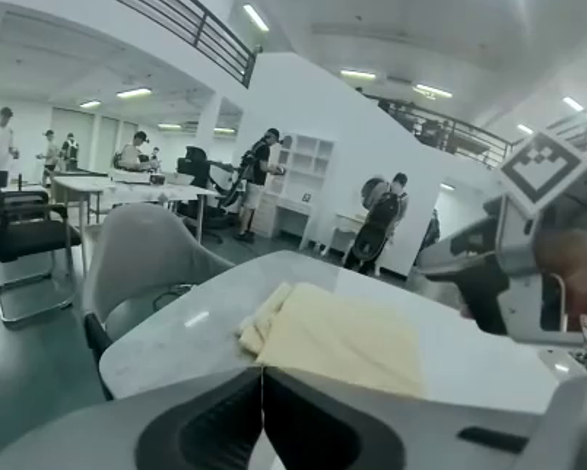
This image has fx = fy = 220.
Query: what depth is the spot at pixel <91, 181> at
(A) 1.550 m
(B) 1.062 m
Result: B
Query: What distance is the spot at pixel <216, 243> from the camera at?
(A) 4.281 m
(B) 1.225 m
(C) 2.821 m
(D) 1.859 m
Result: C
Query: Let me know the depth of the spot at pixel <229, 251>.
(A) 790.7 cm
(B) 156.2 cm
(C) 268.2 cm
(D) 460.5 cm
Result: C
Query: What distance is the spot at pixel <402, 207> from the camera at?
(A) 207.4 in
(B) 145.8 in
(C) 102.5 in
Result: C
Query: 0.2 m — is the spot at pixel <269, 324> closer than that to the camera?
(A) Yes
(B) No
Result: B
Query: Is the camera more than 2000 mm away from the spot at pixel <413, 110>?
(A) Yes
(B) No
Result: A
